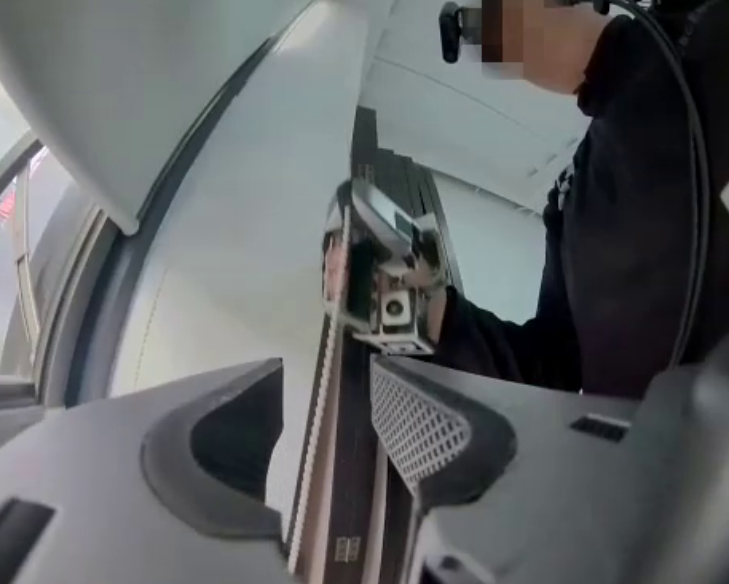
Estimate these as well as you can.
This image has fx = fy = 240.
Tell which is farther away: the surface at (402, 131) or the surface at (434, 307).
That's the surface at (402, 131).
Need depth of the surface at (192, 366) from the camera. Report lengths in cm.
It's 23.3 centimetres away.
Relative to the camera, is the surface at (209, 74) nearer than the surface at (476, 106)? (yes/no)
Yes
For this image, determine the depth of the surface at (437, 80). Report lengths in cm.
It's about 122.1 centimetres away.
How much distance separates the camera from the surface at (369, 272)? Report lengths in cm.
25.4 centimetres from the camera.
